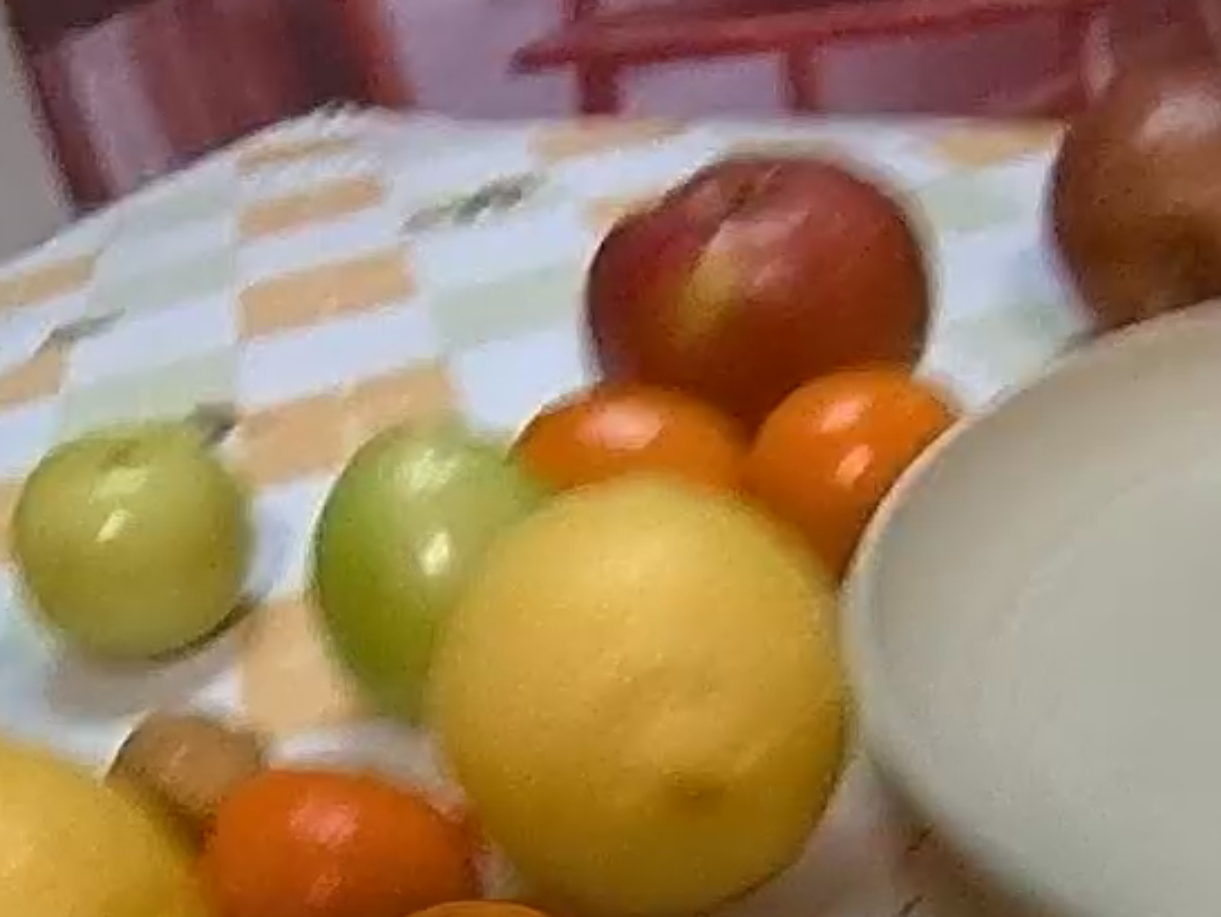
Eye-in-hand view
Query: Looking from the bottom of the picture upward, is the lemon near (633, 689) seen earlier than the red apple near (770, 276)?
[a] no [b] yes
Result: [b]
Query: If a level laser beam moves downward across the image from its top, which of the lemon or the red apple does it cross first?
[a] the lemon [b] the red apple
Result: [b]
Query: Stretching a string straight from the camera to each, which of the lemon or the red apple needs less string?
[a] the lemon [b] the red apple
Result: [a]
